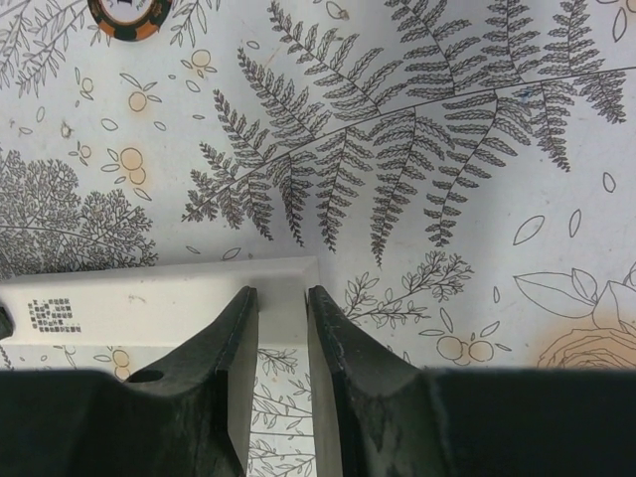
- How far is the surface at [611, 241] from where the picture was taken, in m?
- 0.143 m.
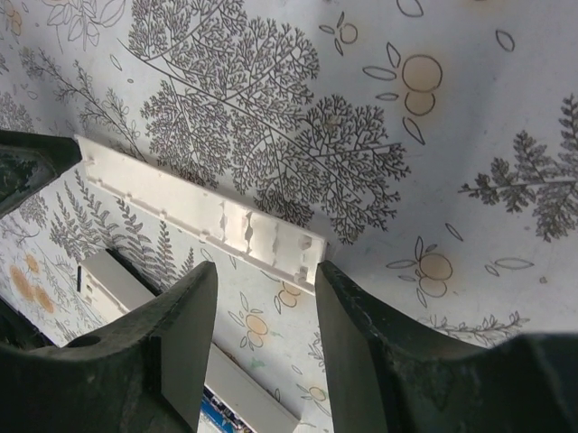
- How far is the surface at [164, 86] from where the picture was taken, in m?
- 0.162 m.
